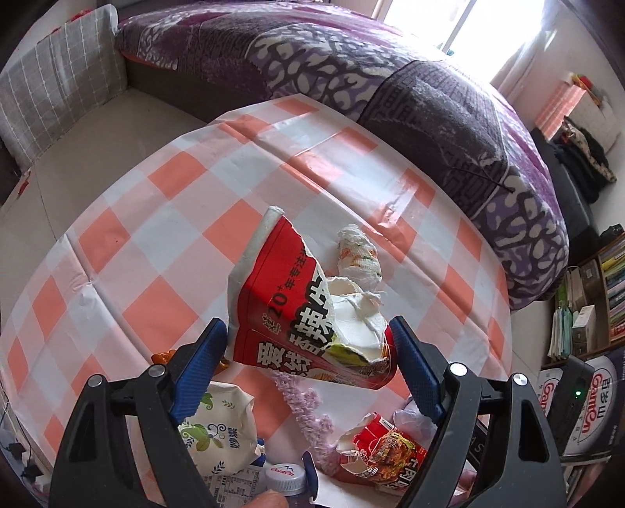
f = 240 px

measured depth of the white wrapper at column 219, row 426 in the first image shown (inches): 5.2
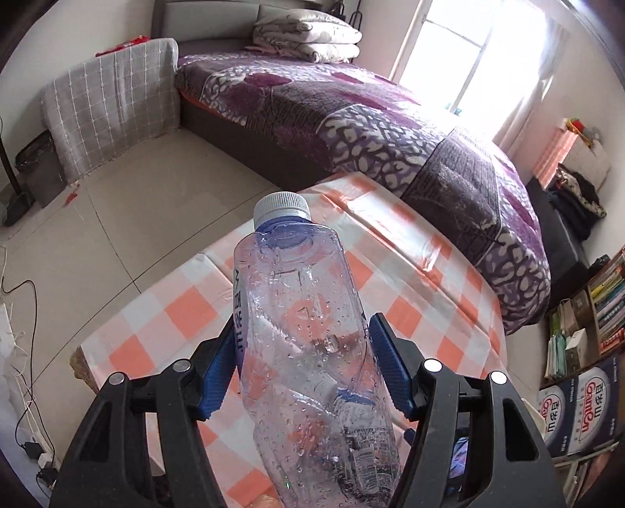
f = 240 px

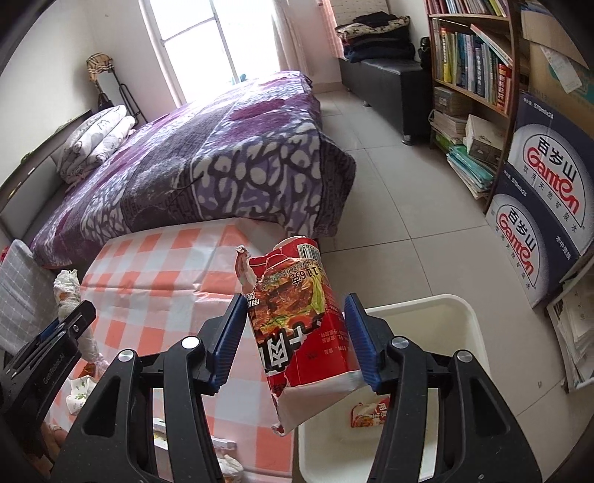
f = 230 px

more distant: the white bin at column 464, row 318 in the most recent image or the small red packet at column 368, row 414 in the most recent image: small red packet
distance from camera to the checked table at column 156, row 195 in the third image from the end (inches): 8.5
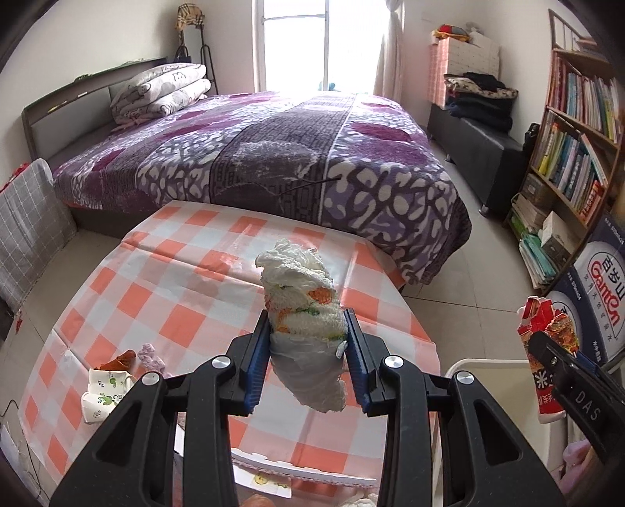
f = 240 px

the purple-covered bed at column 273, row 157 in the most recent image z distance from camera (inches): 18.5
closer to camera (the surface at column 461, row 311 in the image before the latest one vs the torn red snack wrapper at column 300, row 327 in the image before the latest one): torn red snack wrapper at column 300, row 327 in the image before the latest one
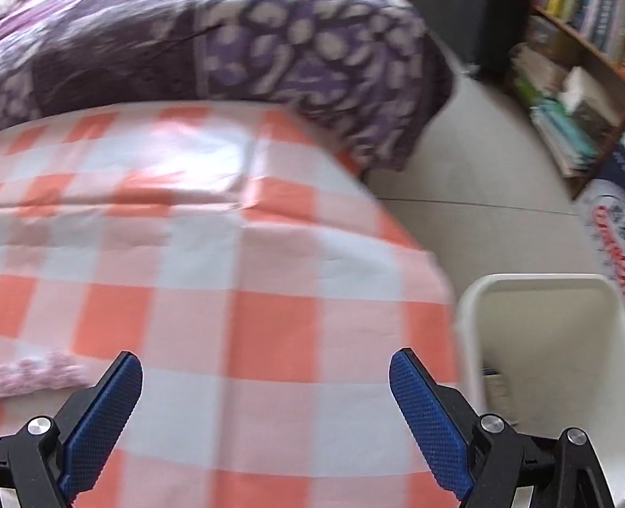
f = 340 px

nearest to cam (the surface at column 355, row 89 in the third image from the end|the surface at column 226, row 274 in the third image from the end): surface at column 226, row 274 in the third image from the end
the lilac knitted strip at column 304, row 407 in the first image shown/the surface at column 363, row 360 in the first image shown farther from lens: lilac knitted strip at column 304, row 407 in the first image shown
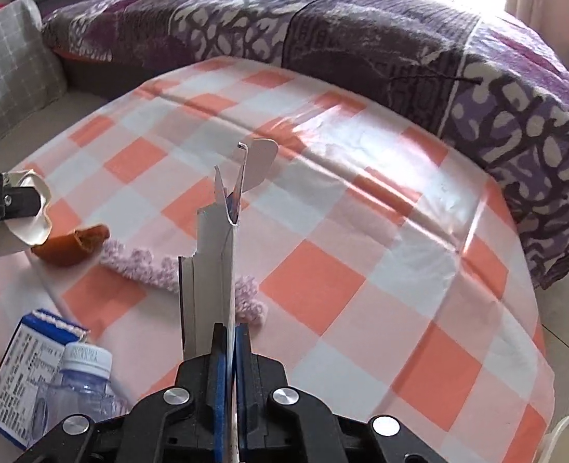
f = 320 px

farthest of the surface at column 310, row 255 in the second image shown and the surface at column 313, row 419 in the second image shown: surface at column 310, row 255 in the second image shown
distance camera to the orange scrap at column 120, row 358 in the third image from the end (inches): 8.9
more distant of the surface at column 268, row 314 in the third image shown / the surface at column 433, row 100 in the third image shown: surface at column 433, row 100 in the third image shown
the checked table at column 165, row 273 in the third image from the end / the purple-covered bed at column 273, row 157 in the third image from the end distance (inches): 12.4
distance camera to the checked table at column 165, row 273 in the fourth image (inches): 13.7
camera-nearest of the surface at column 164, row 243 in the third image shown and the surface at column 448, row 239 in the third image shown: surface at column 164, row 243 in the third image shown
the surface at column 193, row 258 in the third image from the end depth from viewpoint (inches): 14.4
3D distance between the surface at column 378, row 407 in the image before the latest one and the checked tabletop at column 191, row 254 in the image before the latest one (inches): 6.3
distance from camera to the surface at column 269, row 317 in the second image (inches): 3.6
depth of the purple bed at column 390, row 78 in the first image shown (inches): 12.1
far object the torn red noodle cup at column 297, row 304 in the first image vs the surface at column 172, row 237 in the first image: surface at column 172, row 237 in the first image
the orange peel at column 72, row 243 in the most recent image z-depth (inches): 8.5
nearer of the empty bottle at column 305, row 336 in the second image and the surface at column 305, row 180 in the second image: empty bottle at column 305, row 336 in the second image
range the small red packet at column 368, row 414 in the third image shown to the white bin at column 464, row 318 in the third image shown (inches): 10.0
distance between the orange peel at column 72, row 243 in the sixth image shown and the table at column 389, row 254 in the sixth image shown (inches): 9.8
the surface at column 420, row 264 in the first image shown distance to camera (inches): 9.7
